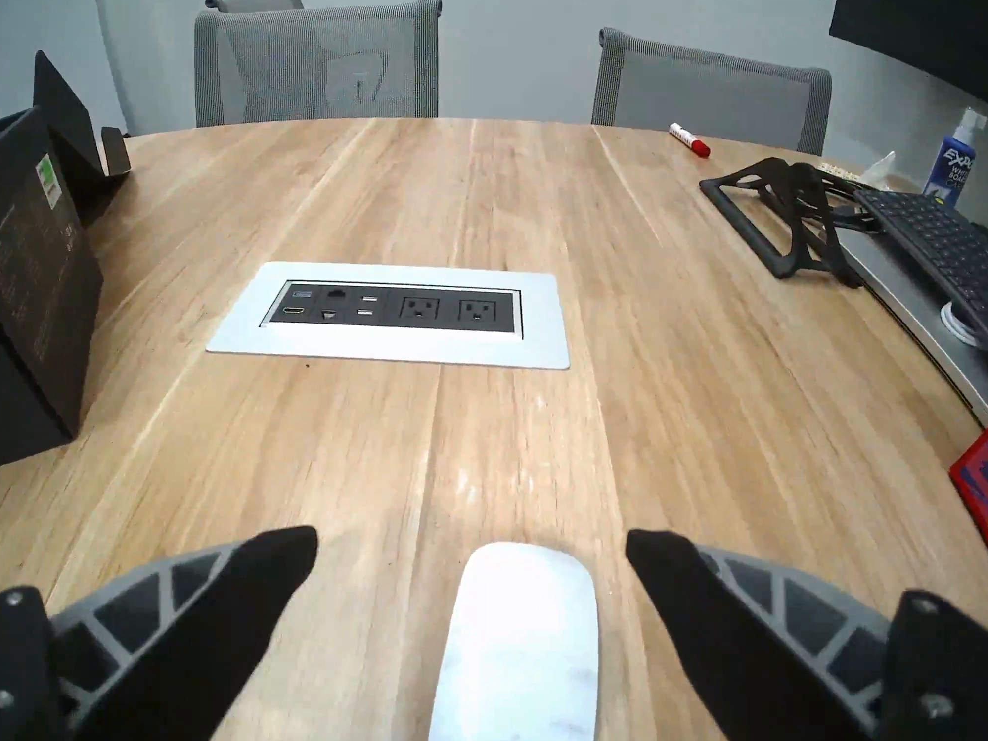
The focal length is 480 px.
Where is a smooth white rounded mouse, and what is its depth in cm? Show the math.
Position in the image: (516, 693)
Endpoints: (438, 678), (597, 705)
Apparent span = √((597 − 438)² + (705 − 678)²) = 161 px
True span ≈ 5.7 cm
Depth = focal length × true span ÷ apparent span = 480 × 5.7 ÷ 161 = 17.0 cm
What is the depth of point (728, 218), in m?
0.501
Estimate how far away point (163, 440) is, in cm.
26.0
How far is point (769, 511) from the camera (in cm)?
23.7
